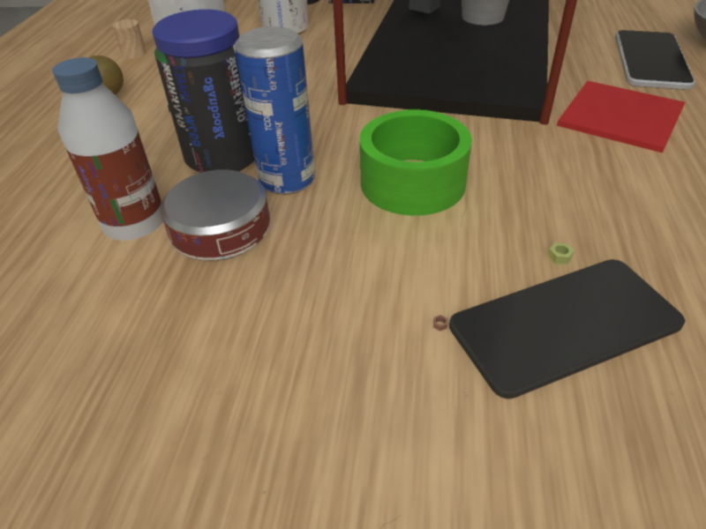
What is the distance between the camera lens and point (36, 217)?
0.500m

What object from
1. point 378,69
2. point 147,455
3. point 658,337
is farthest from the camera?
point 378,69

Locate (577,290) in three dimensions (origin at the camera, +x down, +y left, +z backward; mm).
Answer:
(19, -161, -405)

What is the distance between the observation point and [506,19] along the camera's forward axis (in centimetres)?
75.6

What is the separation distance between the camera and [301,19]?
76.5cm

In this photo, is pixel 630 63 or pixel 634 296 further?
pixel 630 63

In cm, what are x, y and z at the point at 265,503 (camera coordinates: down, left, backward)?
(13.1, 4.8, -30.9)

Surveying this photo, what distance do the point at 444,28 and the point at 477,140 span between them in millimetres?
253

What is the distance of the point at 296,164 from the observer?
0.490 metres

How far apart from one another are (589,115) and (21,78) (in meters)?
0.675

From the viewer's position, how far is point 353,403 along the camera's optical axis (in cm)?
35.3

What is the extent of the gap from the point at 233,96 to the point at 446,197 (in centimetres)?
20.4

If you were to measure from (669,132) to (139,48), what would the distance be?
636 mm

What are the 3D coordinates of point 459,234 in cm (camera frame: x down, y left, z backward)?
(-2.5, -8.8, -46.6)

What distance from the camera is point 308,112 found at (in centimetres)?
47.6

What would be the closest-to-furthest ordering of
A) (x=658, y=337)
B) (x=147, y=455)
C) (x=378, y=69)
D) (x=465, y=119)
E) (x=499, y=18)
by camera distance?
(x=147, y=455) → (x=658, y=337) → (x=465, y=119) → (x=378, y=69) → (x=499, y=18)

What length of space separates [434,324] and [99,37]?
0.682m

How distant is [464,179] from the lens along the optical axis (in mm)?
489

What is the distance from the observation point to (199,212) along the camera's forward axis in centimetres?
44.1

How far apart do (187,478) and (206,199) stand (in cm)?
22.0

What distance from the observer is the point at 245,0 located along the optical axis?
2.905 ft

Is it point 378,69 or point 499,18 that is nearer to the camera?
point 378,69
